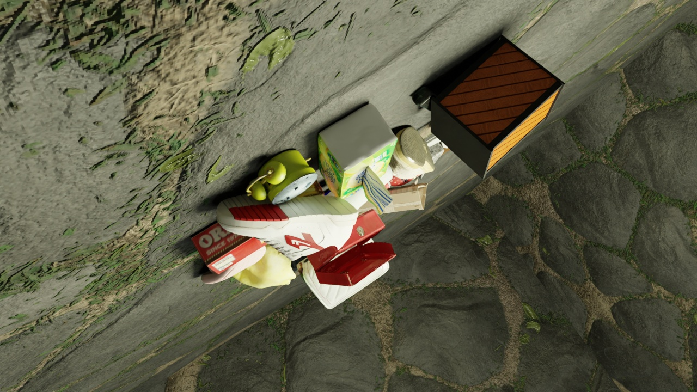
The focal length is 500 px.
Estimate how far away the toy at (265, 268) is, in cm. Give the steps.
Opposite edges: (243, 284), (279, 251)
True span parallel to the image plane ≈ 11.2 cm
Apparent span = √((279 - 243)² + (284 - 251)²) = 49 px
Depth = focal length × true span / apparent span = 500 × 11.2 / 49 = 114.3 cm
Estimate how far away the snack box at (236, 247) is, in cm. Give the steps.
Opposite edges: (201, 257), (318, 182)
True span parallel to the image plane ≈ 25.3 cm
Apparent span = √((318 - 201)² + (257 - 182)²) = 139 px
Depth = focal length × true span / apparent span = 500 × 25.3 / 139 = 91.0 cm
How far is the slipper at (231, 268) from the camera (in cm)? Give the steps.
Opposite edges: (202, 282), (266, 251)
True span parallel to the image plane ≈ 14.7 cm
Apparent span = √((266 - 202)² + (282 - 251)²) = 71 px
Depth = focal length × true span / apparent span = 500 × 14.7 / 71 = 103.5 cm
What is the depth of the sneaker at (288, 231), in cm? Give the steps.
Opposite edges: (216, 220), (357, 218)
True span parallel to the image plane ≈ 23.1 cm
Apparent span = √((357 - 216)² + (220 - 218)²) = 141 px
Depth = focal length × true span / apparent span = 500 × 23.1 / 141 = 81.9 cm
